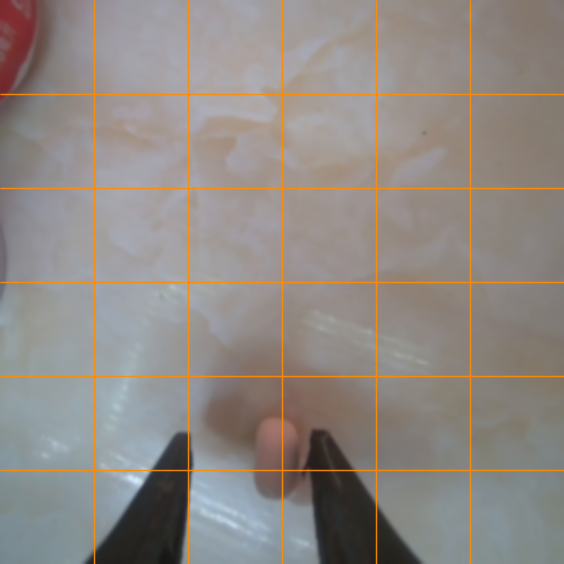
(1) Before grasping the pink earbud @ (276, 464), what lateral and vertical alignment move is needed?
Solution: 9 mm to the right and 7 mm down
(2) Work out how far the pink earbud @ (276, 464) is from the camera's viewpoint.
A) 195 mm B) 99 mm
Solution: B) 99 mm
